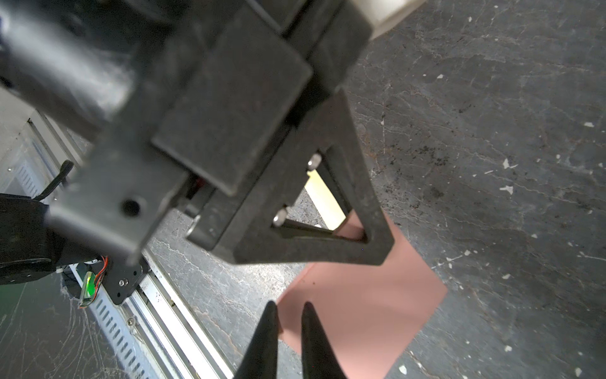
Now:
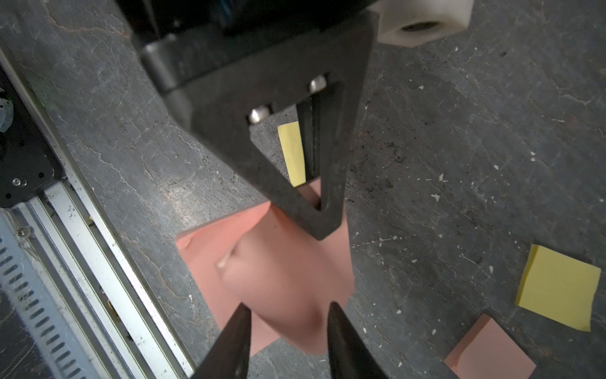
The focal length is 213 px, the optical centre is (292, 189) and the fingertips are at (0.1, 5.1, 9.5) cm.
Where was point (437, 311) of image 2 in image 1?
[572, 340]
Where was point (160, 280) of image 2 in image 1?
[232, 347]
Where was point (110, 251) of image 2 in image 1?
[189, 326]
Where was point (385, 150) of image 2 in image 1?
[419, 158]
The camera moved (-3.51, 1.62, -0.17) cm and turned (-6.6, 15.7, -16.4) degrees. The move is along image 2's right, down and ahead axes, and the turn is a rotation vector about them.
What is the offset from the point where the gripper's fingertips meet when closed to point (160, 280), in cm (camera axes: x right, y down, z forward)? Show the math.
Same point in image 1: (232, 347)
Lens distortion: small, but non-square pixels can throw off triangulation
Estimated depth ≈ 25.0 cm
Right of the camera ≈ -15.4 cm
Down from the camera ≈ 9.9 cm
From the fingertips = (right, down, depth) - fingertips = (-15.4, 9.9, 25.0) - (0.1, 5.1, 9.5) = (-15.5, 4.8, 15.5) cm
Is that point where the fingertips would close? no
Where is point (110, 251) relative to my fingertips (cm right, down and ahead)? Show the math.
Same point in image 1: (189, 326)
Lens distortion: small, but non-square pixels can throw off triangulation
Estimated depth ≈ 24.8 cm
Right of the camera ≈ -21.2 cm
Down from the camera ≈ 6.7 cm
From the fingertips = (right, down, depth) - fingertips = (-21.2, 6.7, 24.8) - (0.1, 5.1, 9.5) = (-21.3, 1.6, 15.3) cm
Is that point where the fingertips would close? no
